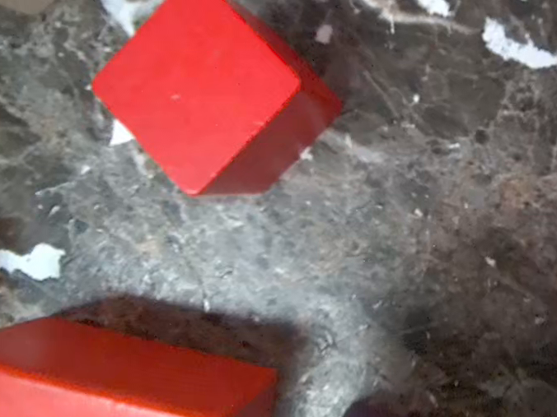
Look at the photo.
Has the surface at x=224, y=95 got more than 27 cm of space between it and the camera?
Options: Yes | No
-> No
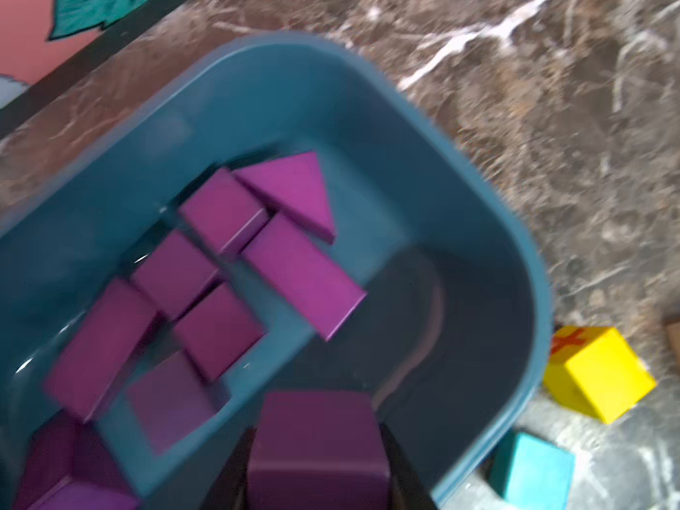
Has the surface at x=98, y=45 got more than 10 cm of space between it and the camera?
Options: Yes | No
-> Yes
